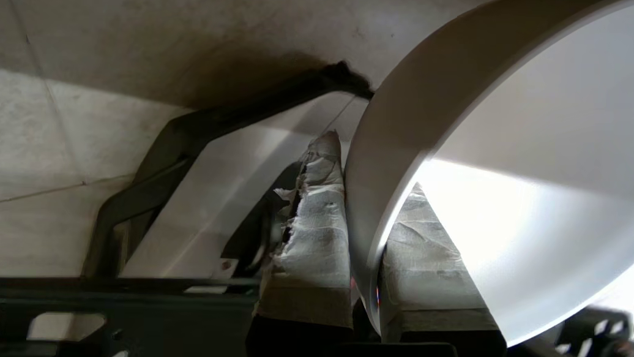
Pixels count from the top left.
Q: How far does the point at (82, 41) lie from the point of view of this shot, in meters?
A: It's 0.535 m away.
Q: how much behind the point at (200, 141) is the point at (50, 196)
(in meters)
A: Approximately 0.184 m.
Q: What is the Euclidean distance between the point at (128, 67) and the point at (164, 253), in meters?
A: About 0.286 m.
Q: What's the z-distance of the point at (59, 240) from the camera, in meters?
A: 0.655 m or so.
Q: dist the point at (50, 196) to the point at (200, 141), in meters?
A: About 0.347 m apart.
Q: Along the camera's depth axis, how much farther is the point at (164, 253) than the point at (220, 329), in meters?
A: The gap is 0.202 m.
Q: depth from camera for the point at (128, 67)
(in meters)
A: It's about 0.571 m away.
